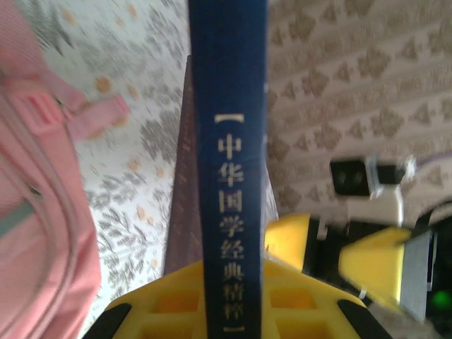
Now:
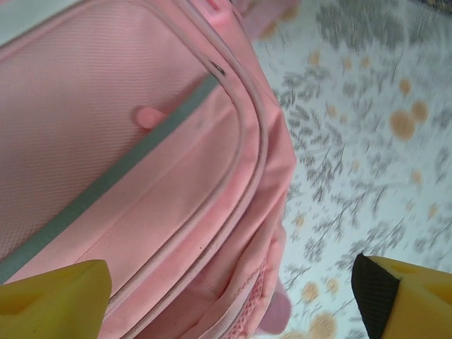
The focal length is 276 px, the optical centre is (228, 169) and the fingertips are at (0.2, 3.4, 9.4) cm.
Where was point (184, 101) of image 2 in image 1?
out of view
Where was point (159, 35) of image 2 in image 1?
out of view
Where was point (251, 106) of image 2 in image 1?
[63, 228]
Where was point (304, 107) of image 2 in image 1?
[117, 209]
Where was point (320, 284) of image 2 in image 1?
out of view
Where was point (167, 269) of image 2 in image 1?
out of view
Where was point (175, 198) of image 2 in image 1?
out of view
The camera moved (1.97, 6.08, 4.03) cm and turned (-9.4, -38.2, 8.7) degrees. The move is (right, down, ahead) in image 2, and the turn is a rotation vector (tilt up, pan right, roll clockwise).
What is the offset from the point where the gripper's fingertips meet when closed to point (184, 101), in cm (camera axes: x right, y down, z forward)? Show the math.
Match in image 1: out of view, so can't triangulate
Depth by eye: about 17.9 cm
Right of the camera = (x - centre x) * depth / focal length = (184 - 228) * 17.9 / 276 = -2.9 cm
Down from the camera = (y - centre y) * depth / focal length = (101 - 169) * 17.9 / 276 = -4.4 cm
Offset = (right, down, depth) - fingertips = (-2.9, -4.4, 17.9) - (0.2, 3.4, 9.4) = (-3.1, -7.8, 8.5) cm
Between the fingers? no
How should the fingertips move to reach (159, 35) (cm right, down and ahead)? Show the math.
Match in image 1: out of view, so can't triangulate
Depth by eye: about 18.6 cm
Right of the camera = (x - centre x) * depth / focal length = (159 - 228) * 18.6 / 276 = -4.7 cm
Down from the camera = (y - centre y) * depth / focal length = (35 - 169) * 18.6 / 276 = -9.0 cm
Offset = (right, down, depth) - fingertips = (-4.7, -9.0, 18.6) - (0.2, 3.4, 9.4) = (-4.9, -12.4, 9.2) cm
Between the fingers? no
